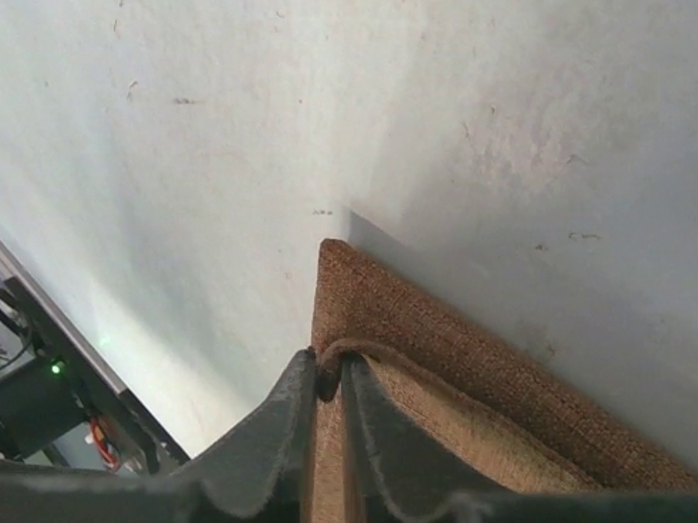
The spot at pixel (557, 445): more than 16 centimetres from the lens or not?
nope
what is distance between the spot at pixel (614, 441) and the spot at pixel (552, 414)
1.3 centimetres
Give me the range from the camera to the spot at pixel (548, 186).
11.0 centimetres
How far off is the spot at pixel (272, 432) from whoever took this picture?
9.2 centimetres
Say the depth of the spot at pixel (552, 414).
12.5 centimetres
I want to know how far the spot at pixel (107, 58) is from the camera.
20.5 centimetres
